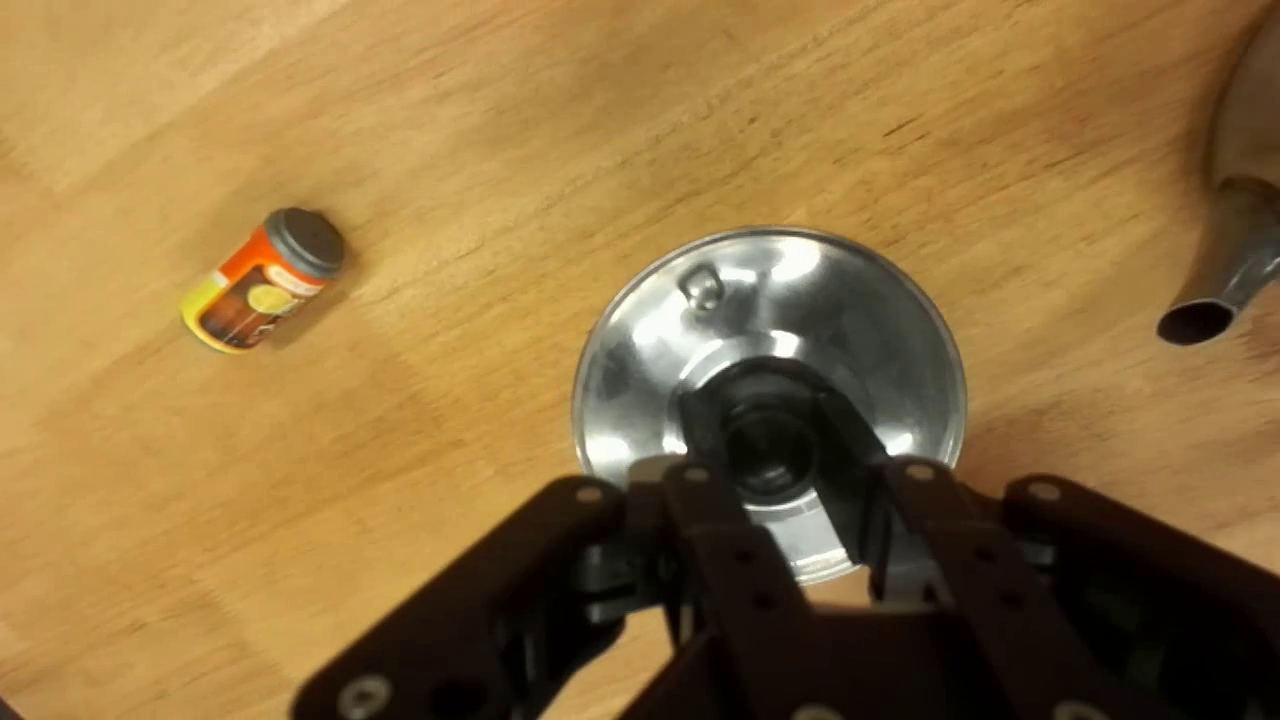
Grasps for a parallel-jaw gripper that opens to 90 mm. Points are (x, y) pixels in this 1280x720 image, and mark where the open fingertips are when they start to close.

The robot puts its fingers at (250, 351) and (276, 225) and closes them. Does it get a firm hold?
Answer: No

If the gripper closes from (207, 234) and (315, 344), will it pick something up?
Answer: Yes

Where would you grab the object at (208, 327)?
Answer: [[229, 222], [331, 325]]

